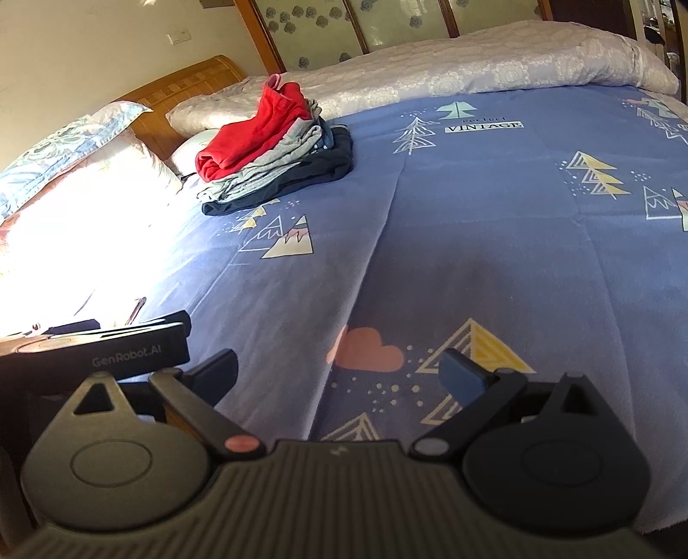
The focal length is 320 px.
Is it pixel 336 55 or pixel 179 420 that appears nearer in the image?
pixel 179 420

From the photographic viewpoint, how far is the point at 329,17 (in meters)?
1.65

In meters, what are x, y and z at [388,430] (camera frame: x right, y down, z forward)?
(0.041, 0.114, 0.218)

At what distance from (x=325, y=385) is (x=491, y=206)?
0.961 ft

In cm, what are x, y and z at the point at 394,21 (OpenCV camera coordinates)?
(39.9, -168.0, 158.6)

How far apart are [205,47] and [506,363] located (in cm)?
209.6

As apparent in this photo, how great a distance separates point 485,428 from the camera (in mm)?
63

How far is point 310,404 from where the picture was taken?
257 mm

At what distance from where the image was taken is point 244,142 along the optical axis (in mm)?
561

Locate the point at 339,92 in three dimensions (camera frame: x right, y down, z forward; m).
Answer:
(0.016, -0.569, 0.878)

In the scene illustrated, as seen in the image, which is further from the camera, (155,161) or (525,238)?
(155,161)

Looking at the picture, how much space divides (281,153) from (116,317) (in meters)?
0.45

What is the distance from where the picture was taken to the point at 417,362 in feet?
0.83

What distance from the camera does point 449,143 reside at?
0.54 meters

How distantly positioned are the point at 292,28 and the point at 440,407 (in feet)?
7.93

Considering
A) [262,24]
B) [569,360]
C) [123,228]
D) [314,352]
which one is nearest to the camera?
[569,360]

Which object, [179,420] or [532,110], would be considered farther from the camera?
[532,110]

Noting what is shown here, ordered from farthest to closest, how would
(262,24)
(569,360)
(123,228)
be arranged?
(262,24)
(123,228)
(569,360)

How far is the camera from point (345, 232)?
436 mm

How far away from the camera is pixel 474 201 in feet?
1.26

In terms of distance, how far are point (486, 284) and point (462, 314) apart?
43mm

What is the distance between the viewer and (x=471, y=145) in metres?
0.51

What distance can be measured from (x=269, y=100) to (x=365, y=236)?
1.112 ft
